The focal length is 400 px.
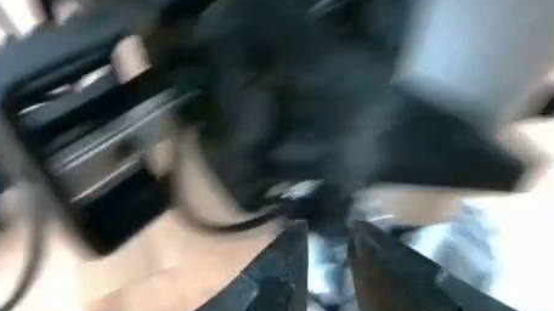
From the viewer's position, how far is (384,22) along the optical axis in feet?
0.343

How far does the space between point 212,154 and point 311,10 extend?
53mm

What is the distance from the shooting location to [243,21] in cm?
11.2

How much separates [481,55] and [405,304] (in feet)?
0.216

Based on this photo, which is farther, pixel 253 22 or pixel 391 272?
pixel 253 22

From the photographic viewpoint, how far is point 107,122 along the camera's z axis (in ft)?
0.334

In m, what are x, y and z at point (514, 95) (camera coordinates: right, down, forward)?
(0.062, -0.016, 0.101)

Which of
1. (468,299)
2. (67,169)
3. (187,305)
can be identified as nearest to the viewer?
(468,299)

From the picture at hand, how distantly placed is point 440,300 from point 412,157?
5.7 centimetres

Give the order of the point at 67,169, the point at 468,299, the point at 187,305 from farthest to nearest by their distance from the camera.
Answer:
the point at 187,305, the point at 67,169, the point at 468,299

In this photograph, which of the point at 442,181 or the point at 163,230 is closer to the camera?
the point at 442,181

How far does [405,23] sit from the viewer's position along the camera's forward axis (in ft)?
0.337

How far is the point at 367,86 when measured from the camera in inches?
4.28

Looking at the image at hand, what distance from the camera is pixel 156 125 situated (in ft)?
0.364

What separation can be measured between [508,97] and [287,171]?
65mm

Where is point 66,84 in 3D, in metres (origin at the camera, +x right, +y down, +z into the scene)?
(-0.049, -0.016, 0.096)

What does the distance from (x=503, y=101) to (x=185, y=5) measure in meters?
0.088

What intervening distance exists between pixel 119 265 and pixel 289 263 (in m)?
0.135

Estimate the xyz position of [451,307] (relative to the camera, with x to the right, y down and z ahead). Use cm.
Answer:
(2.7, 2.4, 5.9)

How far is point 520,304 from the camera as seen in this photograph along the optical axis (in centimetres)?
16.0

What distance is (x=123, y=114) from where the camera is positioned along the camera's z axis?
10.4 cm

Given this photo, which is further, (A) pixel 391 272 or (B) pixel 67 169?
(B) pixel 67 169

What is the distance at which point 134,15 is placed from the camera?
0.101 metres
